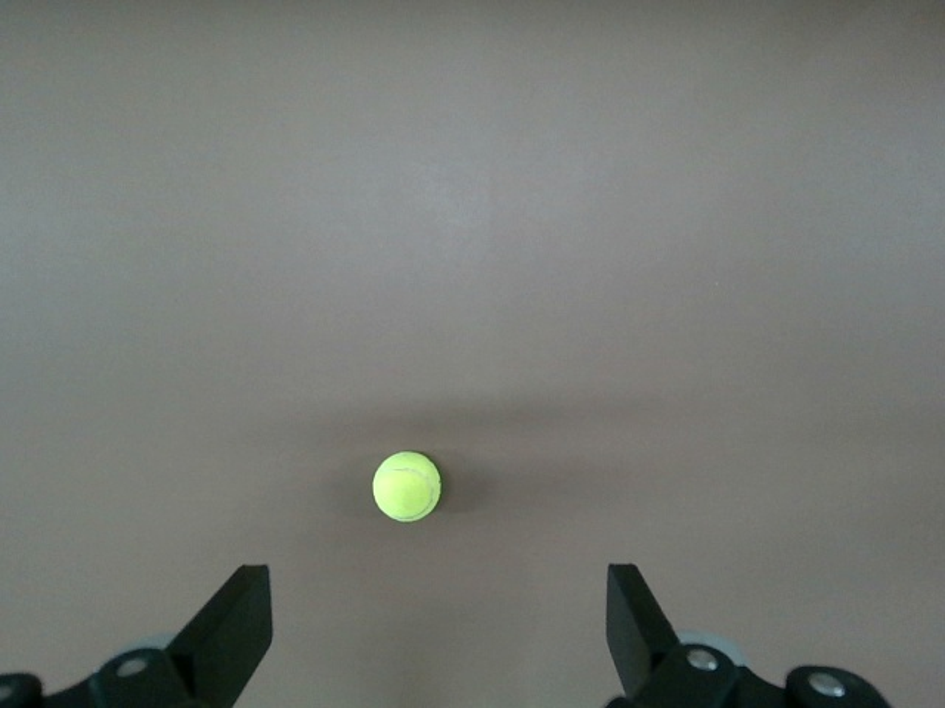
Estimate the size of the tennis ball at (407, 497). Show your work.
True size ~ 6.8 cm
Edge pixels: (407, 452), (407, 522)
Size in pixels = 522 - 452 = 70 px
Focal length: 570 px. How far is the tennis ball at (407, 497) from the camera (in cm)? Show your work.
Distance from the camera = focal length * true size / size in pixels = 570 * 6.8 / 70 = 55.4 cm
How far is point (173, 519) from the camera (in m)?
0.594
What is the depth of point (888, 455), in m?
0.600
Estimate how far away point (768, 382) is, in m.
0.589
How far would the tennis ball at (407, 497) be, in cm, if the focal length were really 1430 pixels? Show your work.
Distance from the camera = focal length * true size / size in pixels = 1430 * 6.8 / 70 = 138.9 cm
